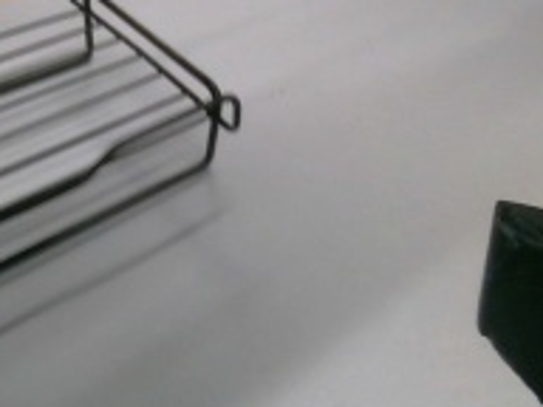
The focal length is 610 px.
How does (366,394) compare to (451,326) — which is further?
(451,326)

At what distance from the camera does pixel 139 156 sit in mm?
284

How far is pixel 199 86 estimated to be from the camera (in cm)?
32.9

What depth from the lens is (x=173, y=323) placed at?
0.740 feet

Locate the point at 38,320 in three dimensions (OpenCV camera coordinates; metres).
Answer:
(-0.086, 0.044, 0.216)

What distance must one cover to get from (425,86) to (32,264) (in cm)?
23.4

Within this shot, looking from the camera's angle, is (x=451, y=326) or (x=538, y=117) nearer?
(x=451, y=326)

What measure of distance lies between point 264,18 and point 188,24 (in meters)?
0.05

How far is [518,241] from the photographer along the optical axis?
0.09 metres

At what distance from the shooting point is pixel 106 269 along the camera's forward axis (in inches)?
9.32

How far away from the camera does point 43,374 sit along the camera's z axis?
7.96 inches

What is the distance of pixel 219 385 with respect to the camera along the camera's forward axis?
212 mm

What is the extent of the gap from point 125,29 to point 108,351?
21.6cm

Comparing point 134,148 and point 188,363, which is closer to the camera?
point 188,363

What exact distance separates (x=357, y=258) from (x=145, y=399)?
0.11 m

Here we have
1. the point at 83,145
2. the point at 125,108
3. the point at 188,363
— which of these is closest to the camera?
the point at 188,363

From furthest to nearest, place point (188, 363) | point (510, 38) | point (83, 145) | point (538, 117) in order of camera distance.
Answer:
point (510, 38) → point (538, 117) → point (83, 145) → point (188, 363)

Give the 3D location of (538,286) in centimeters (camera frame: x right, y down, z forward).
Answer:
(3.4, 1.1, 8.7)

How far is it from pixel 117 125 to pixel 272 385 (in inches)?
5.93

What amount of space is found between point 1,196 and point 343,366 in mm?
158

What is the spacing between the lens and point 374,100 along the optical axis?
340mm

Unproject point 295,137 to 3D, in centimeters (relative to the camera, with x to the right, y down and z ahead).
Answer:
(1.0, -3.3, 31.0)

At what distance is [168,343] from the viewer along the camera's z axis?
0.22 m
